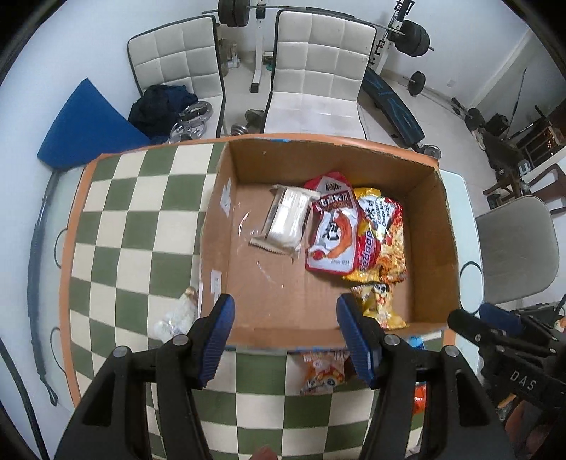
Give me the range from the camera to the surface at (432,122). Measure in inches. 57 inches
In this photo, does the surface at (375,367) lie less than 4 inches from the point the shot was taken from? yes
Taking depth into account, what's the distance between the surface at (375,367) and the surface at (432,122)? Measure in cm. 221 centimeters
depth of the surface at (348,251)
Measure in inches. 12 inches
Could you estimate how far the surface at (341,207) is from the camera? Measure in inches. 13 inches
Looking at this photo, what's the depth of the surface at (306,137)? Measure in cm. 40 centimeters
